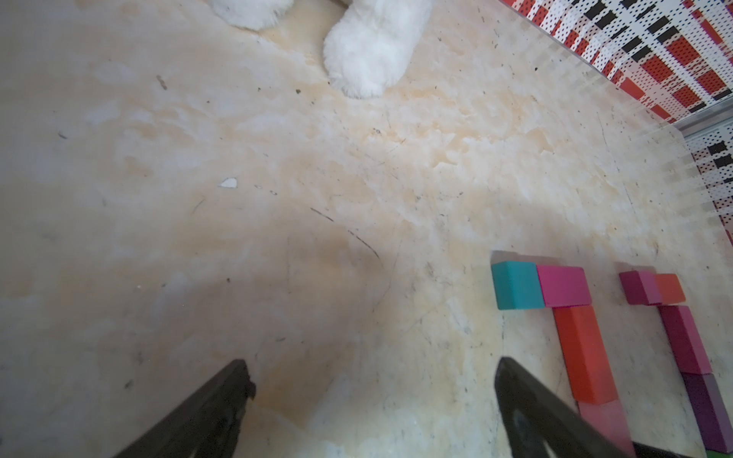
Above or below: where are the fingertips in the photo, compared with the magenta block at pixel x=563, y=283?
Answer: In the photo, the fingertips are below the magenta block at pixel x=563, y=283.
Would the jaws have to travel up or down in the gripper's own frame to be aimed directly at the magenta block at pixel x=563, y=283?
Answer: For pointing at the magenta block at pixel x=563, y=283, the required vertical shift in gripper coordinates is down.
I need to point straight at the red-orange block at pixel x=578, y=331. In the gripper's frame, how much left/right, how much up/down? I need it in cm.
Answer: To line the gripper up with the red-orange block at pixel x=578, y=331 in its own frame, it should move 15.1 cm right and 6.0 cm down.
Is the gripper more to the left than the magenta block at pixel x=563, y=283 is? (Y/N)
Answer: Y
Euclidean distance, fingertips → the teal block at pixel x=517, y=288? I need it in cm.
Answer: I'd put it at 12.5 cm.
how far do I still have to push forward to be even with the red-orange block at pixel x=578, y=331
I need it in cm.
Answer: The red-orange block at pixel x=578, y=331 is 7.2 cm ahead.
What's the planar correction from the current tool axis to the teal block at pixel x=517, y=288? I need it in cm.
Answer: The in-plane displacement from the gripper axis to the teal block at pixel x=517, y=288 amounts to 9.8 cm right and 2.4 cm down.
